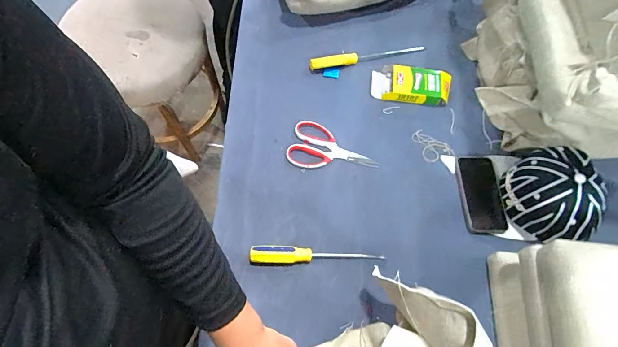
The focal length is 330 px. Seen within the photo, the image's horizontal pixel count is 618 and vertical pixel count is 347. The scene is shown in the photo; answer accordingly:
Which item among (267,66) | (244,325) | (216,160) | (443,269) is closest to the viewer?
(244,325)

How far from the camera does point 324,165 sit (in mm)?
698

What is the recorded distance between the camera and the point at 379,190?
68.5 cm

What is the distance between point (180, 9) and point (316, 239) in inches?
35.24

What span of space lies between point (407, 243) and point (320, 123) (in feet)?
1.015

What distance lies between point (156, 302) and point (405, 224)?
18.43 inches

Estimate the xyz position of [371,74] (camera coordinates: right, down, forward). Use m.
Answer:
(0.148, -0.237, 0.793)

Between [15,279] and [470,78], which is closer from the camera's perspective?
[15,279]

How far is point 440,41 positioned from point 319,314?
0.714 m

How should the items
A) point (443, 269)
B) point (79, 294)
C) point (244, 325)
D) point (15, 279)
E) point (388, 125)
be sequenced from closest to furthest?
1. point (15, 279)
2. point (79, 294)
3. point (244, 325)
4. point (443, 269)
5. point (388, 125)

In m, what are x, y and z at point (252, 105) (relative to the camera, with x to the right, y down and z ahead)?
(-0.136, -0.164, 0.797)

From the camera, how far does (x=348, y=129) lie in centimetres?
72.6

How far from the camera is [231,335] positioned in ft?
1.283

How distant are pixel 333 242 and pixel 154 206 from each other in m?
0.369

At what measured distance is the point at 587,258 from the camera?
0.444 metres

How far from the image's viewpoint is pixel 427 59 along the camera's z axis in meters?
0.831

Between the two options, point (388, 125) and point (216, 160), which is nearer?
point (388, 125)

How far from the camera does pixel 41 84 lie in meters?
0.226

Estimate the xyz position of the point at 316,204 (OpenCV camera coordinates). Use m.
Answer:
(0.016, 0.063, 0.668)

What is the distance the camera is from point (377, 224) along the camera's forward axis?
661mm

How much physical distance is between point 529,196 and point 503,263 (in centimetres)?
13.4

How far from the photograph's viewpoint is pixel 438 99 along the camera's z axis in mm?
751
